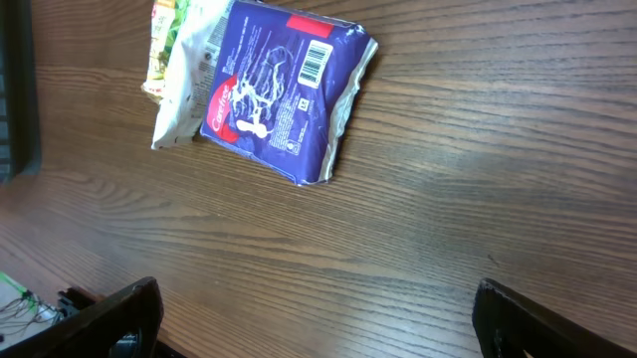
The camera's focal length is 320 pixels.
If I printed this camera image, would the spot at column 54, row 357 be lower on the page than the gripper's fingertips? Yes.
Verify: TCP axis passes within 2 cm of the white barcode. No.
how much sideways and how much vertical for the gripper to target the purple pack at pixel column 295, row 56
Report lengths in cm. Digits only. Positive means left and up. 1.7, 5.3
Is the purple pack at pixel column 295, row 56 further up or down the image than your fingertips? Up.
